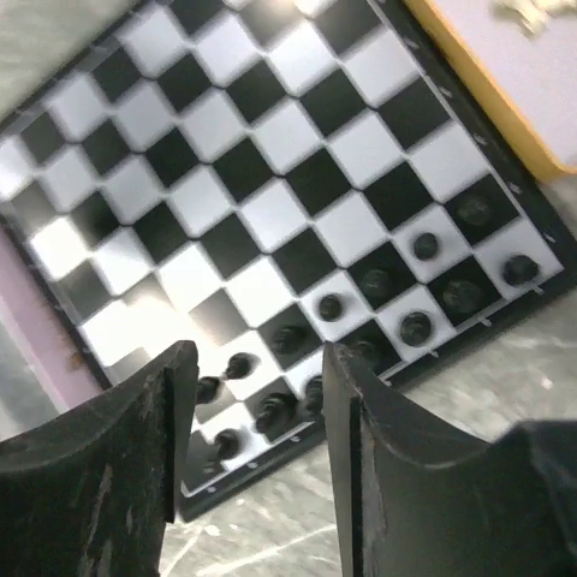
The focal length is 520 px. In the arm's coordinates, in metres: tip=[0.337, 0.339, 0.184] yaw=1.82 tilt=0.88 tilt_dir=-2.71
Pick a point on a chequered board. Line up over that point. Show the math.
Chequered board: at (230, 162)
Spot straight below the gripper: (328, 316)
Gap right in the image ≈ -0.058 m
Gap up in the image ≈ 0.088 m
Image right, in the arm's axes = (cos(yaw), sin(yaw)) = (cos(1.82), sin(1.82)) = (-0.247, 0.969)
Image up, in the arm's axes = (-sin(yaw), cos(yaw)) = (-0.969, -0.247)
Move = gap right × image right + gap up × image up = -0.058 × (-0.247, 0.969) + 0.088 × (-0.969, -0.247) = (-0.071, -0.078) m
Target = tip + move = (0.337, 0.339) + (-0.071, -0.078) = (0.266, 0.261) m
Distance to move = √((-0.071)² + (-0.078)²) = 0.105 m
Lined up before moving (within 0.02 m)? 0.105 ≥ 0.02, so no
